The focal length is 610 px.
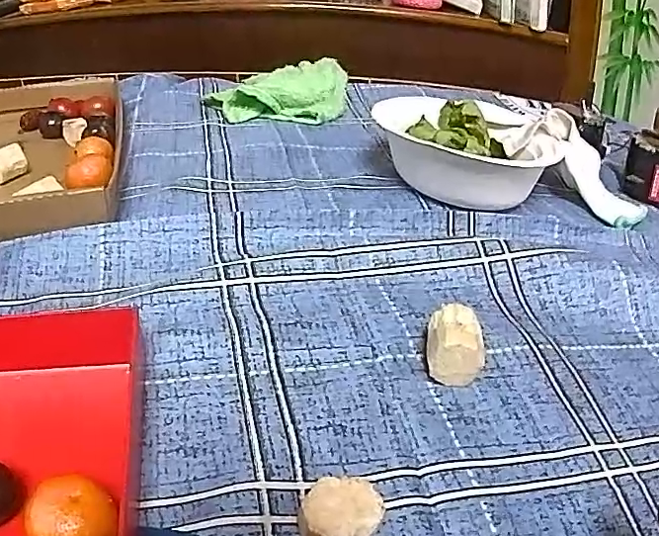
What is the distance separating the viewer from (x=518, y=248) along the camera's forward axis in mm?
368

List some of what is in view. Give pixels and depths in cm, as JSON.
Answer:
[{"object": "tablecloth", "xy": [572, 335], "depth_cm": 33.1}]

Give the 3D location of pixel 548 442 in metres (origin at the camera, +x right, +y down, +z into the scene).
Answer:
(0.103, 0.072, 0.257)

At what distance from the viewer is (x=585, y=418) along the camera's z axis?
0.272 meters

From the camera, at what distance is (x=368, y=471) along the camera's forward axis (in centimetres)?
23.3

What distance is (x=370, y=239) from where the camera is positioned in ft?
1.247

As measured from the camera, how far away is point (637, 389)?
0.979ft

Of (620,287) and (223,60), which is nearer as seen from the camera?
(620,287)

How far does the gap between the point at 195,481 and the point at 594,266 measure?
27.4 centimetres

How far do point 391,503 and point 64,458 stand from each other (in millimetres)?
132

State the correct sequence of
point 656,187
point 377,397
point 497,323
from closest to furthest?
point 377,397, point 497,323, point 656,187

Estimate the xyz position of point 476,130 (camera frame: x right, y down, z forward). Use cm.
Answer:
(11.8, -11.1, 46.3)

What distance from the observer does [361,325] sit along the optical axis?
31.5 cm

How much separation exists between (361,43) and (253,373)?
0.711 meters

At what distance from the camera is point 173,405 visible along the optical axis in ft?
0.831

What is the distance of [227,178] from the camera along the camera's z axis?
46.5 cm

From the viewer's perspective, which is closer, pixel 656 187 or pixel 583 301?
pixel 583 301

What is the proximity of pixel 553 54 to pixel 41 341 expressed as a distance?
86.4 cm
